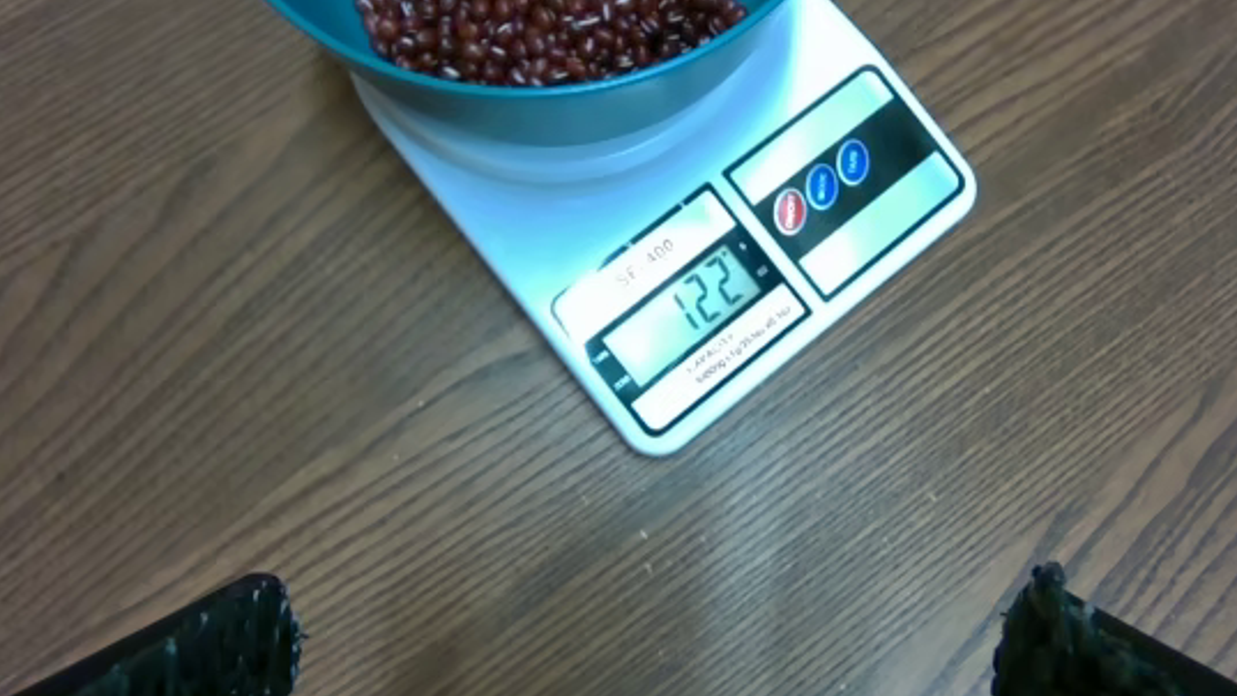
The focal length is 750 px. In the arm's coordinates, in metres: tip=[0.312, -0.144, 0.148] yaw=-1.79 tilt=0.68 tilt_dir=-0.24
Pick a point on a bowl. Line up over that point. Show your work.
Bowl: pixel (526, 100)
Going straight down, the gripper lands at: (651, 560)
Offset right in the picture ≈ -0.030 m
Offset up in the picture ≈ 0.105 m
Picture right, in the arm's axes = (cos(yaw), sin(yaw)) = (cos(-1.79), sin(-1.79)) = (-0.217, -0.976)
Picture up, in the arm's axes = (-sin(yaw), cos(yaw)) = (0.976, -0.217)
Move = offset right * picture right + offset up * picture up = -0.030 * (-0.217, -0.976) + 0.105 * (0.976, -0.217) = (0.109, 0.006) m
New position = tip + move = (0.312, -0.144) + (0.109, 0.006) = (0.421, -0.138) m
Length of the move = sqrt(0.109^2 + 0.006^2) = 0.109 m
Lined up to begin with (within 0.02 m)? 0.109 >= 0.02, so no
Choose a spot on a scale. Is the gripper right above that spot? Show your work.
Scale: pixel (754, 261)
Going straight down, the gripper lands at: (651, 560)
Offset right in the picture ≈ 0.033 m
Offset up in the picture ≈ 0.096 m
Picture right, in the arm's axes = (cos(yaw), sin(yaw)) = (cos(-1.79), sin(-1.79)) = (-0.217, -0.976)
Picture up, in the arm's axes = (-sin(yaw), cos(yaw)) = (0.976, -0.217)
Move = offset right * picture right + offset up * picture up = 0.033 * (-0.217, -0.976) + 0.096 * (0.976, -0.217) = (0.087, -0.053) m
New position = tip + move = (0.312, -0.144) + (0.087, -0.053) = (0.399, -0.197) m
Length of the move = sqrt(0.087^2 + (-0.053)^2) = 0.102 m
Lined up (within 0.02 m)? 0.102 >= 0.02, so no
